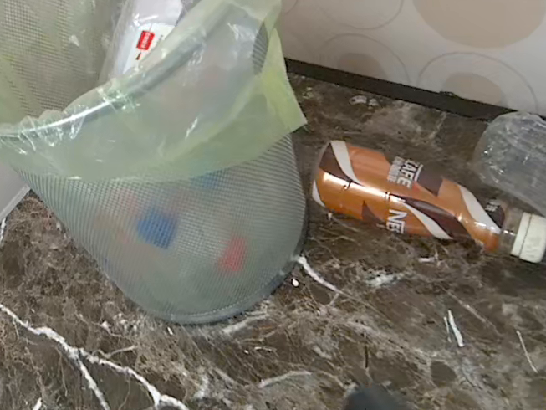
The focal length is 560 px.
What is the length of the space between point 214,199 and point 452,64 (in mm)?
330

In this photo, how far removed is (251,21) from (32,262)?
441mm

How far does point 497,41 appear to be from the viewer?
0.60m

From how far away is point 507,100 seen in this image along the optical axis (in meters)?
0.64

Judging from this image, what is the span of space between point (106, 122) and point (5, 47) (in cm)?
22.0

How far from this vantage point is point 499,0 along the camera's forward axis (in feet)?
1.85

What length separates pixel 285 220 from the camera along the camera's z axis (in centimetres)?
51.8

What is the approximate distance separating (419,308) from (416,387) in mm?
59

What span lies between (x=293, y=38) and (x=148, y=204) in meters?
0.40

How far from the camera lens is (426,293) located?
532 mm

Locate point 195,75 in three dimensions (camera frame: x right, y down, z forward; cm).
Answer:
(-4.2, -6.7, 31.7)

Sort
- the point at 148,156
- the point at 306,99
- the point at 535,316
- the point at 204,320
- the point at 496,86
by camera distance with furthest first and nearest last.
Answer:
the point at 306,99 > the point at 496,86 > the point at 204,320 > the point at 535,316 > the point at 148,156

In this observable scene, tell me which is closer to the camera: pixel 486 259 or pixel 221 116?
pixel 221 116

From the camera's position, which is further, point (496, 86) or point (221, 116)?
point (496, 86)

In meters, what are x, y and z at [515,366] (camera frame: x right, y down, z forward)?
(0.152, 0.097, 0.493)

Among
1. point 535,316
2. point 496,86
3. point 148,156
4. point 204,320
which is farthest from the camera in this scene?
point 496,86

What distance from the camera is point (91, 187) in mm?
370

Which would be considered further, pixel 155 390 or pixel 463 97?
pixel 463 97

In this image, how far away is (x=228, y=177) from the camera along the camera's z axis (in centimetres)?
42.3

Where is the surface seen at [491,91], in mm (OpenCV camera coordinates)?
(199, -110, 646)

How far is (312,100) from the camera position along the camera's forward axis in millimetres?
681

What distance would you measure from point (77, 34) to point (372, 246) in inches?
12.69

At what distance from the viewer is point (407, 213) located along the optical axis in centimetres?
52.5
